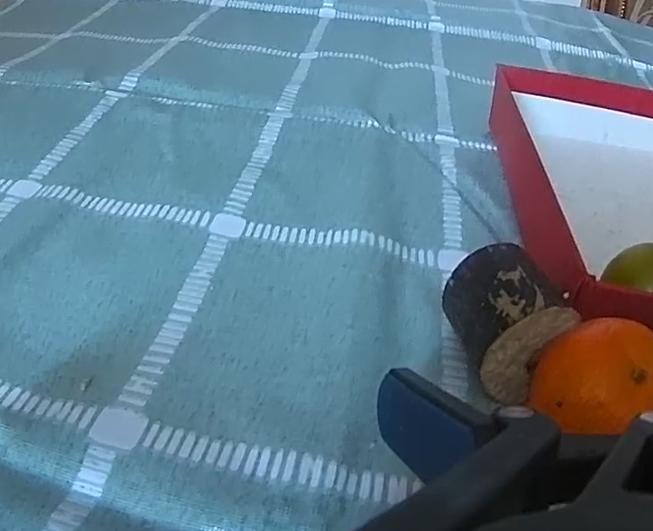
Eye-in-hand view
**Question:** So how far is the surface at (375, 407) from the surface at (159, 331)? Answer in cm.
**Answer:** roughly 6.8 centimeters

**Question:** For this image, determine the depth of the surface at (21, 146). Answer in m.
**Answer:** The surface at (21, 146) sits about 0.267 meters away.

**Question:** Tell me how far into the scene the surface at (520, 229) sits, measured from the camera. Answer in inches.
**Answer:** Somewhere near 9.8 inches.

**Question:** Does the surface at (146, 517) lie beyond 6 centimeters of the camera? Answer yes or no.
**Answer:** yes

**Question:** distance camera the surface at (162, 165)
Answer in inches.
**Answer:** Roughly 10.5 inches.

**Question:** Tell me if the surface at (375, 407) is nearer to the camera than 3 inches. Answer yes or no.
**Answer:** no

